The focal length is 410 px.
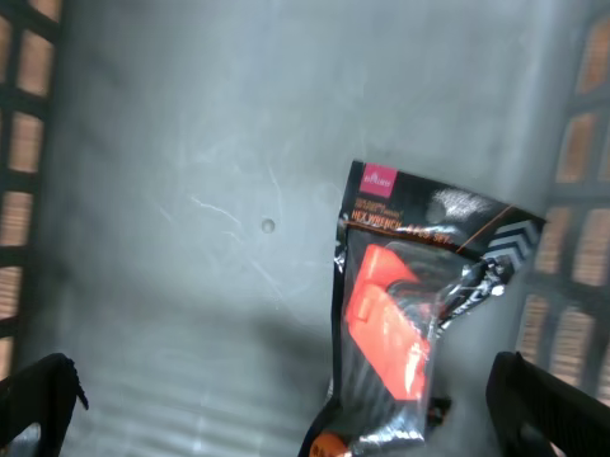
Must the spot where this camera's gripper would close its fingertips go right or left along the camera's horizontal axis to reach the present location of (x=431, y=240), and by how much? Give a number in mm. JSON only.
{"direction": "right", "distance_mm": 61}

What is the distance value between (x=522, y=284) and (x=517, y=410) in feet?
0.36

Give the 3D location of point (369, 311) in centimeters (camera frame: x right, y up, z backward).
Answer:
(2.7, -3.6, -17.9)

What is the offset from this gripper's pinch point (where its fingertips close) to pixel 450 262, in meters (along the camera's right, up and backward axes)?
(0.069, 0.019, -0.086)

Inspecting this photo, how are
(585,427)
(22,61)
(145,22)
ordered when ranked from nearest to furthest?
(585,427) → (22,61) → (145,22)

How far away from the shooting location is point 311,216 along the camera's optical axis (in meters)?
0.20

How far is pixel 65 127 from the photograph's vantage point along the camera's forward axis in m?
0.20

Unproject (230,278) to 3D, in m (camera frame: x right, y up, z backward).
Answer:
(-0.038, -0.025, -0.206)

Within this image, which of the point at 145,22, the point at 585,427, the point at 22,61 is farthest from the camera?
the point at 145,22

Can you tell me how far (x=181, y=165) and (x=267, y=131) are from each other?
0.05m

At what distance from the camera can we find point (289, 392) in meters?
0.21

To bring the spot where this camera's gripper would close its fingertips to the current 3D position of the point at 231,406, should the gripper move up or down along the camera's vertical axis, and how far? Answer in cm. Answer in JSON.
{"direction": "down", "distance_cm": 5.9}

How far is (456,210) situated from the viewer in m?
0.18

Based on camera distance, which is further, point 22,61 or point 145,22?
point 145,22

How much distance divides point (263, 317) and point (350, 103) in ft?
0.37

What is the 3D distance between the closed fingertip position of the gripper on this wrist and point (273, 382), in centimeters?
12.3

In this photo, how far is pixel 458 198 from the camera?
18.3 centimetres

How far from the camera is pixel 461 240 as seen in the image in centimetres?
18.1

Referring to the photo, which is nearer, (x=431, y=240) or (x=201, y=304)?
(x=431, y=240)

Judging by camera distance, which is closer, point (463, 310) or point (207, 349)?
point (463, 310)

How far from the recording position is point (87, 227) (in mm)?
208

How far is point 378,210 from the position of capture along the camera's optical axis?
18.7cm

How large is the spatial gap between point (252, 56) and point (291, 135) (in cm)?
4.3

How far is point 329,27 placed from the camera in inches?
7.66

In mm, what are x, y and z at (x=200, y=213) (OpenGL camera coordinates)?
(-53, 7, -204)

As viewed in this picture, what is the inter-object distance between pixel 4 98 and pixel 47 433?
0.15 metres

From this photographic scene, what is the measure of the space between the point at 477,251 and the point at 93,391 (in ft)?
0.68
